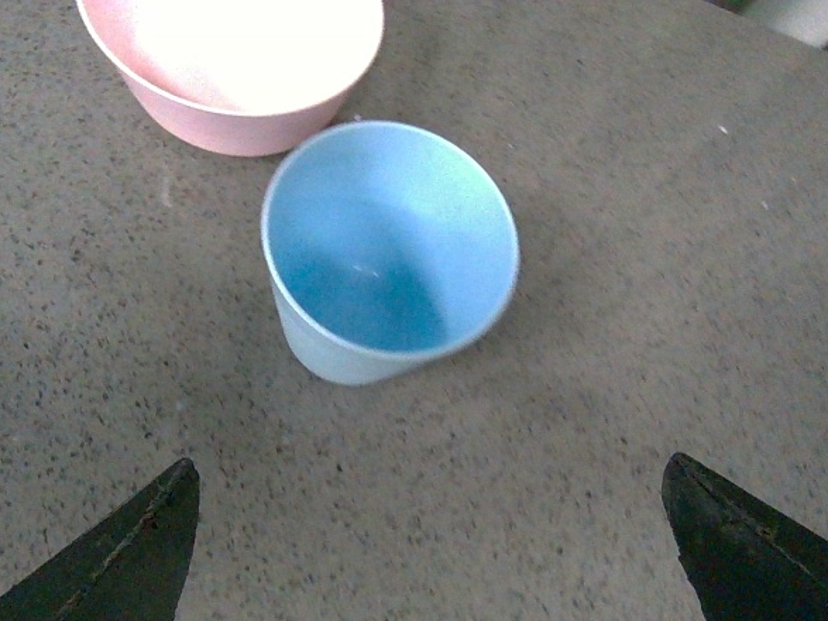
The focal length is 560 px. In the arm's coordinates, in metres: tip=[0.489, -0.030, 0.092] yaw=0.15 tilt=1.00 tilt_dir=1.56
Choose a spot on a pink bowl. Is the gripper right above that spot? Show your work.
Pink bowl: at (230, 64)
Going straight down, the gripper lands at: (318, 547)
Offset right in the picture: about -0.059 m
Offset up in the picture: about 0.209 m
Picture right, in the arm's axes = (cos(yaw), sin(yaw)) = (cos(0.15), sin(0.15)) = (0.989, 0.149)
Picture up, in the arm's axes = (-sin(yaw), cos(yaw)) = (-0.149, 0.989)
Move = offset right * picture right + offset up * picture up = -0.059 * (0.989, 0.149) + 0.209 * (-0.149, 0.989) = (-0.089, 0.198) m
Target = tip + move = (0.489, -0.030) + (-0.089, 0.198) = (0.400, 0.168) m
Length of the move = sqrt((-0.089)^2 + 0.198^2) = 0.217 m
Lined up (within 0.02 m)? 0.217 >= 0.02, so no
